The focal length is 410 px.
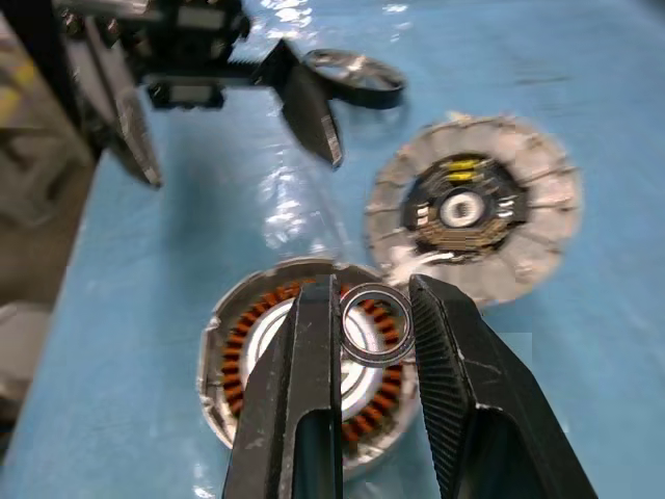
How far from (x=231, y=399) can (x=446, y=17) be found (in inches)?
17.47

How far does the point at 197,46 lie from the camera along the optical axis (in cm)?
18.7

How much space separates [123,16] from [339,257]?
0.152 metres

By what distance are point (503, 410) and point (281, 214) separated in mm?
213

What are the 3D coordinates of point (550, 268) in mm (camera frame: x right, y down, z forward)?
(88, 7, 160)

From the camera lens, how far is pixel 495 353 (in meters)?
0.071

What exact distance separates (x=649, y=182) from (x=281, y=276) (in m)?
0.258

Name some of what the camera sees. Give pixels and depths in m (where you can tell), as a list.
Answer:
- small silvery ring (376,324)
- motor housing (369,389): 0.159 m

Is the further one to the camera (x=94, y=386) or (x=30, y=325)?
(x=30, y=325)

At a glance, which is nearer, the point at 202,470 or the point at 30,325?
the point at 202,470

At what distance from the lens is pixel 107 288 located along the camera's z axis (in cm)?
23.0

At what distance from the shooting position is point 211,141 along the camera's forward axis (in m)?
0.309

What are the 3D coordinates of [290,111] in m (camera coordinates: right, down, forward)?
(-0.017, -0.067, 0.199)

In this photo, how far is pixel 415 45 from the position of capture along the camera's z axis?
397 millimetres

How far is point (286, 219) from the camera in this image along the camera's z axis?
0.258 m

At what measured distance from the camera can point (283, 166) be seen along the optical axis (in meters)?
0.289

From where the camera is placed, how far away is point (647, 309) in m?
0.215

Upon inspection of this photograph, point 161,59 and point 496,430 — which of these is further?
point 161,59
